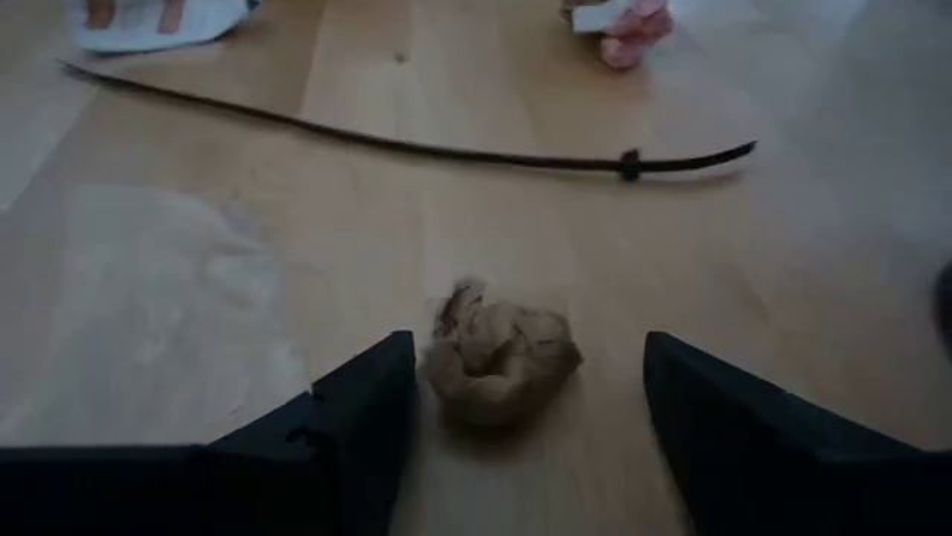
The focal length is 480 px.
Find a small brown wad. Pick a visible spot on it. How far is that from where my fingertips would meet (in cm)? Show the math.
Where the fingertips would meet: at (527, 352), depth ≈ 10.9 cm
Small brown wad: at (499, 361), depth ≈ 9.2 cm
Forward = object depth - fingertip depth = 9.2 - 10.9 = -1.7 cm
Right of the fingertips ≈ -0.7 cm
Down from the fingertips ≈ -0.1 cm
Straight-line distance = sqrt(forward^2 + right^2 + down^2) = sqrt((-1.7)^2 + (-0.7)^2 + (-0.1)^2) = 1.8 cm
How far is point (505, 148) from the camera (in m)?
0.17
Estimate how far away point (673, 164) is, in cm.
15.4
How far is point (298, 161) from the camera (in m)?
0.17
